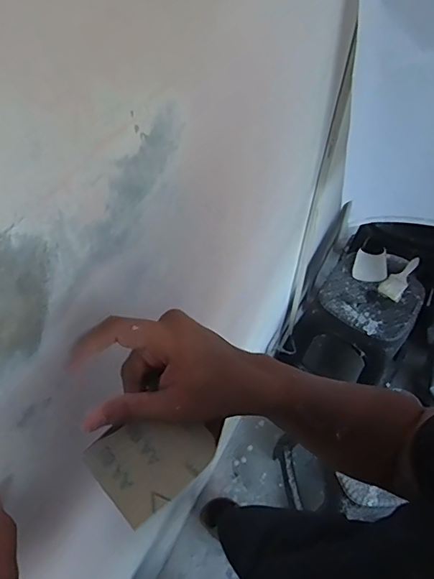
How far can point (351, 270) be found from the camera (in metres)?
1.443

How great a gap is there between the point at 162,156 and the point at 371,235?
4.386 ft

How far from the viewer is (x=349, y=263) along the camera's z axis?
1.453m

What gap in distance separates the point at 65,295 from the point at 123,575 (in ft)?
2.976

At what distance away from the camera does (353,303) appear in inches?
54.46

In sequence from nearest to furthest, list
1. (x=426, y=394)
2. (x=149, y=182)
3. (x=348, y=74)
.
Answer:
(x=149, y=182) < (x=348, y=74) < (x=426, y=394)

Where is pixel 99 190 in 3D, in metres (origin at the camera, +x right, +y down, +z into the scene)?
(-0.081, -0.068, 0.318)

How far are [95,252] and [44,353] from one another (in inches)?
3.30

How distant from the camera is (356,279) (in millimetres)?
1433

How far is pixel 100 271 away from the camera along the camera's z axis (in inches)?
14.31

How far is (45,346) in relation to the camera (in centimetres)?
33.9

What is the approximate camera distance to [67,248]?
0.311 metres

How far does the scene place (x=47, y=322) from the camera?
32.9 cm

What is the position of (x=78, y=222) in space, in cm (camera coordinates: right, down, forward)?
(-9.3, -4.5, 31.1)

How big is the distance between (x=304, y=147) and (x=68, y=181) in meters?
0.627

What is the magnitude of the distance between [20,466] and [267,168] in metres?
0.605

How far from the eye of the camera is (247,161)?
785 mm

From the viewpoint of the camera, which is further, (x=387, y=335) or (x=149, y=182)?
(x=387, y=335)

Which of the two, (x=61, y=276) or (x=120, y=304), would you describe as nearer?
(x=61, y=276)

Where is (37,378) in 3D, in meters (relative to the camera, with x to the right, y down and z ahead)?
(-0.135, 0.067, 0.348)

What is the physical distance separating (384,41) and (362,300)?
2.669 ft

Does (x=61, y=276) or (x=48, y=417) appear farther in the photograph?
(x=48, y=417)

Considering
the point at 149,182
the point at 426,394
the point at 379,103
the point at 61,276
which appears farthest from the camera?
the point at 426,394
